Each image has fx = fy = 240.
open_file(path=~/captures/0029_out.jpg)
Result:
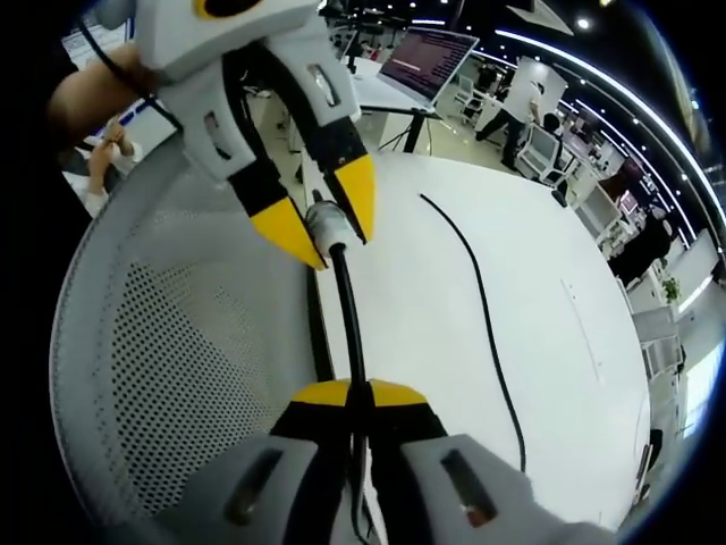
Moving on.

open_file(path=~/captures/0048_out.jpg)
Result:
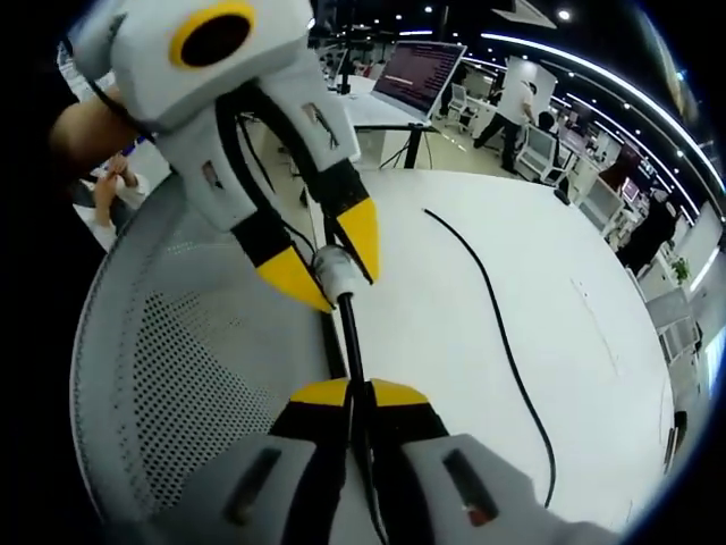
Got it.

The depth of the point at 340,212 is eleven centimetres.
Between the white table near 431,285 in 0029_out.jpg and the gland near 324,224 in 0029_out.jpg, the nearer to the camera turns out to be the gland.
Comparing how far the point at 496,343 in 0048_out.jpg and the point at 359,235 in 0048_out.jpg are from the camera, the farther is the point at 496,343 in 0048_out.jpg.
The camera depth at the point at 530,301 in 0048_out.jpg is thirty-seven centimetres.
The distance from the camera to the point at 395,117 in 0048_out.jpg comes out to forty-nine centimetres.
